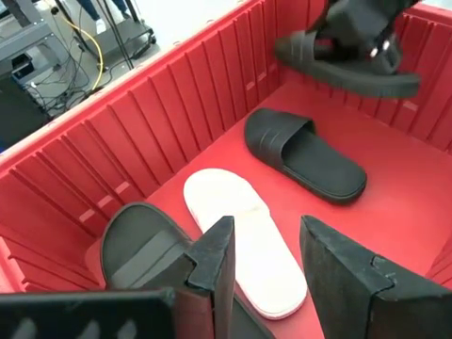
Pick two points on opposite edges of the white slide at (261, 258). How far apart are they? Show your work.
Actual size ≈ 24.8 cm
Endpoints: (201, 169), (297, 310)
Size in pixels = √((297 − 201)² + (310 − 169)²) = 171 px
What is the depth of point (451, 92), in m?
0.425
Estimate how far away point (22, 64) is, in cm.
205.8
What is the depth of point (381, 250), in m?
0.414
